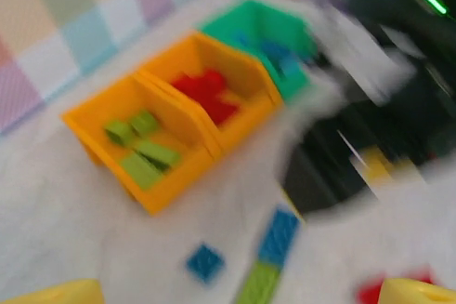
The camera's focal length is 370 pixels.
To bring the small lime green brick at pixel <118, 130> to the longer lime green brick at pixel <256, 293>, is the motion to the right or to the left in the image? right
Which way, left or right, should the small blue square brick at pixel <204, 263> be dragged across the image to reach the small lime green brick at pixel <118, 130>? left
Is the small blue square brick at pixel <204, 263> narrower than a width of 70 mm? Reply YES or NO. YES.
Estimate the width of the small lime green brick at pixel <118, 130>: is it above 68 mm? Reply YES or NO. NO.
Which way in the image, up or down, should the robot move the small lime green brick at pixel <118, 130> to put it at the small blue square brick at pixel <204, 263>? down
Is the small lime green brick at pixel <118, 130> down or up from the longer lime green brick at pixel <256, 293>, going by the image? up
